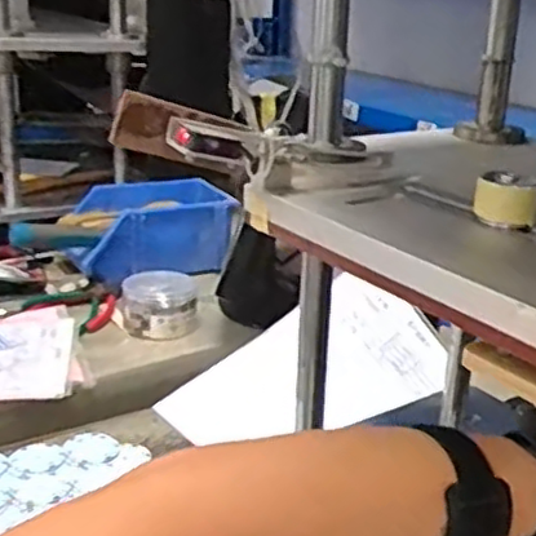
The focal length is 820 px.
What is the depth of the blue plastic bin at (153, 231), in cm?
128.5
